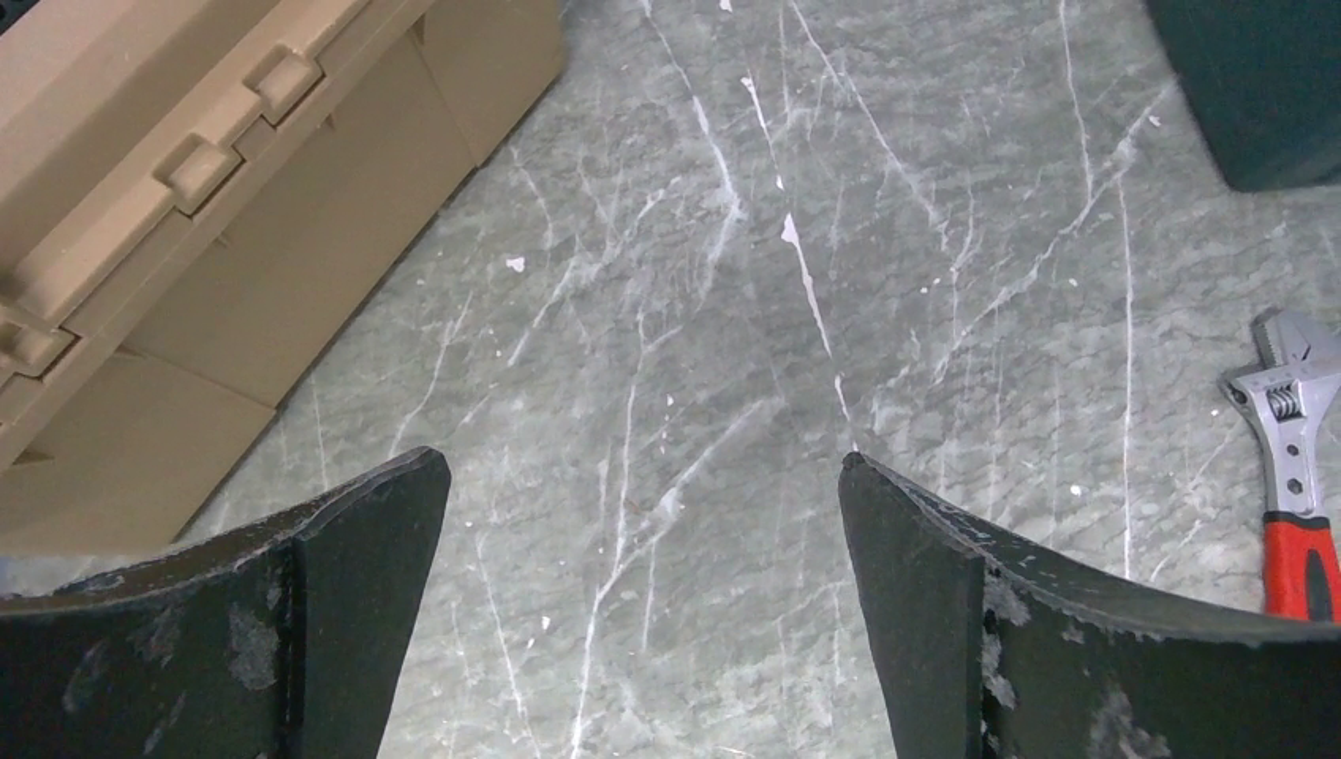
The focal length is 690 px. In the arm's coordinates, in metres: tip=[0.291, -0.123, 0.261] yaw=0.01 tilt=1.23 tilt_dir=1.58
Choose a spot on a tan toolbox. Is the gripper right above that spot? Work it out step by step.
Tan toolbox: at (244, 138)
Where the gripper would land: (662, 565)
Offset right in the picture: about -0.164 m
Offset up in the picture: about 0.147 m
Picture right, in the arm's axes = (cos(yaw), sin(yaw)) = (cos(0.01), sin(0.01)) = (1.000, 0.010)
Picture up, in the arm's axes = (-sin(yaw), cos(yaw)) = (-0.010, 1.000)
Move = offset right * picture right + offset up * picture up = -0.164 * (1.000, 0.010) + 0.147 * (-0.010, 1.000) = (-0.165, 0.145) m
New position = tip + move = (0.291, -0.123) + (-0.165, 0.145) = (0.126, 0.022) m
Distance to move = sqrt((-0.165)^2 + 0.145^2) = 0.220 m
Lined up (within 0.02 m)? 0.220 >= 0.02, so no
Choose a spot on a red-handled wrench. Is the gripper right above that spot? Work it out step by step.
Red-handled wrench: at (1283, 394)
Where the gripper would land: (662, 565)
Offset right in the picture: about 0.352 m
Offset up in the picture: about 0.092 m
Picture right, in the arm's axes = (cos(yaw), sin(yaw)) = (cos(0.01), sin(0.01)) = (1.000, 0.010)
Picture up, in the arm's axes = (-sin(yaw), cos(yaw)) = (-0.010, 1.000)
Move = offset right * picture right + offset up * picture up = 0.352 * (1.000, 0.010) + 0.092 * (-0.010, 1.000) = (0.351, 0.096) m
New position = tip + move = (0.291, -0.123) + (0.351, 0.096) = (0.642, -0.027) m
Distance to move = sqrt(0.351^2 + 0.096^2) = 0.364 m
Lined up (within 0.02 m)? 0.364 >= 0.02, so no
